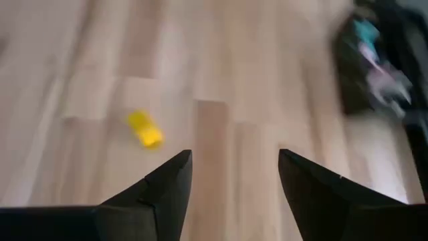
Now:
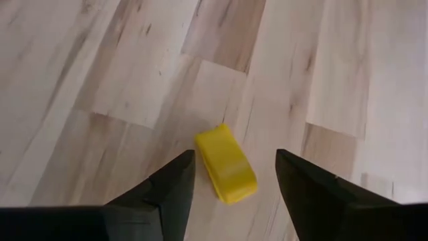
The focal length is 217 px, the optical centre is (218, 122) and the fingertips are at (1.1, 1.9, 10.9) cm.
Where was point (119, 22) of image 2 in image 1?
[71, 66]
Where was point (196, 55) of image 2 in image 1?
[122, 75]
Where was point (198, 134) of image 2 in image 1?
[126, 116]
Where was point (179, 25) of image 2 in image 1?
[108, 59]
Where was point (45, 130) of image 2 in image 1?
[38, 133]
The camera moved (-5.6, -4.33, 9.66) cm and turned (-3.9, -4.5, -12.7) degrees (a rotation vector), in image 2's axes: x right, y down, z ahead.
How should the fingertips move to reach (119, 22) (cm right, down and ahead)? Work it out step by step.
Same point in image 1: (71, 66)
Lens distortion: small, but the parallax is too slight for a reliable depth
Estimated depth ≈ 12.8 cm
Right of the camera = (x − centre x) × depth / focal length = (119 − 218) × 12.8 / 217 = -5.8 cm
Down from the camera = (y − centre y) × depth / focal length = (22 − 122) × 12.8 / 217 = -5.9 cm
From the fingertips = (right, down, depth) − fingertips = (-5.8, -5.9, 12.8) − (1.1, 1.9, 10.9) = (-6.9, -7.8, 1.9) cm
If I closed now, would that point be between the fingertips? no
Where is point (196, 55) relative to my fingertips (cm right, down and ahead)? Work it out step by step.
Same point in image 1: (122, 75)
Lens distortion: small
With the camera's turn undone = (122, 75) rotated by (3.9, 4.5, 12.7) degrees = (154, 43)
Parallax in x = 154 − 196 = -42 px
Pixels from centre = 154 − 218 = -64 px
Depth = (focal length × move right − pixels from centre × move ahead) / parallax = (217 × (-5.6) − (-64) × 9.66) / (-42) = (-1215.2 − (-618.24)) / (-42) = -596.96 / (-42) = 14.2 cm
Right of the camera = (x − centre x) × depth / focal length = (196 − 218) × 14.2 / 217 = -1.4 cm
Down from the camera = (y − centre y) × depth / focal length = (55 − 122) × 14.2 / 217 = -4.4 cm
From the fingertips = (right, down, depth) − fingertips = (-1.4, -4.4, 14.2) − (1.1, 1.9, 10.9) = (-2.5, -6.3, 3.3) cm
If I closed now, would that point be between the fingertips? no
